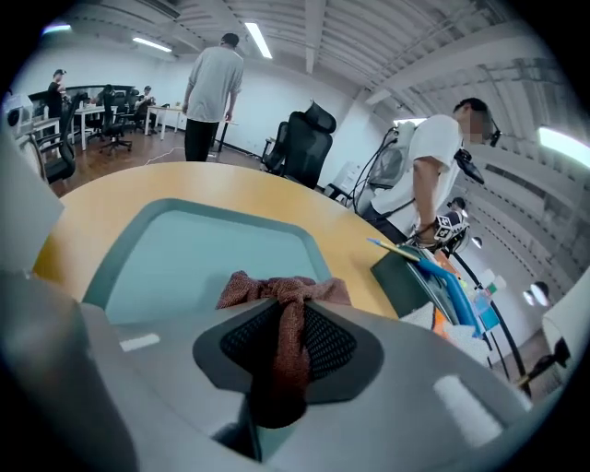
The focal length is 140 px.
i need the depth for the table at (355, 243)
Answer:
Roughly 0.321 m
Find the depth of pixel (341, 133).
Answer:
Roughly 3.072 m
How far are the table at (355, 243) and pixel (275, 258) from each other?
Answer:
Roughly 0.227 m
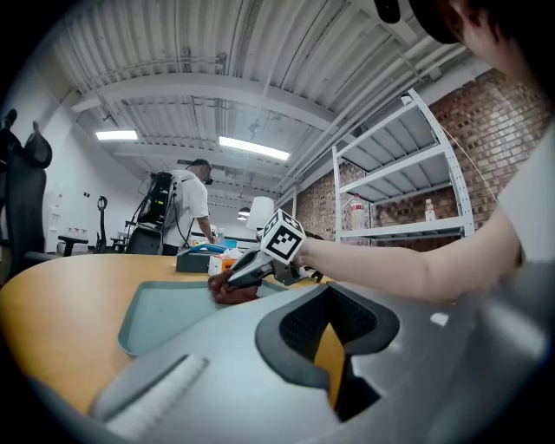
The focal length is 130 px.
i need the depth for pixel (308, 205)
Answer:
Roughly 3.045 m
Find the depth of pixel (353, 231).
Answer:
Roughly 0.952 m
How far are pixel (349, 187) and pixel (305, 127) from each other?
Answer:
Roughly 1.735 m
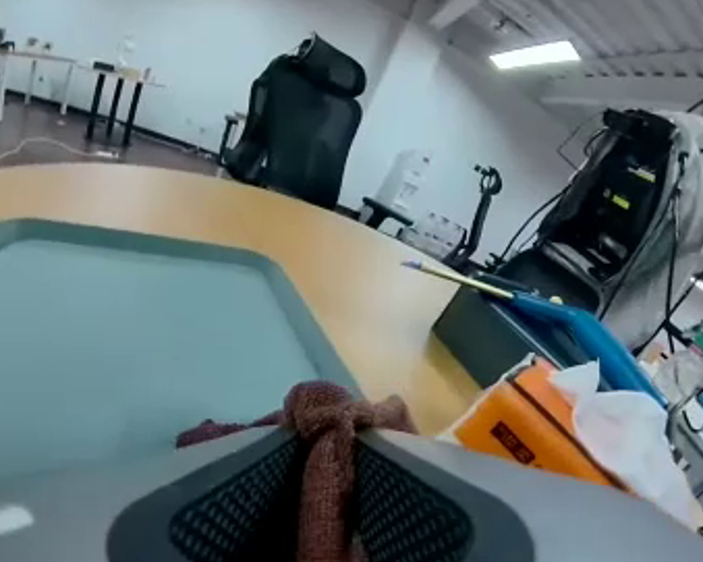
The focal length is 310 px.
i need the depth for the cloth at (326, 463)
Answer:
Roughly 0.095 m
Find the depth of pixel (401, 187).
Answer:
Roughly 4.137 m
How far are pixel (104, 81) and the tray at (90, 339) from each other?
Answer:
Roughly 4.094 m
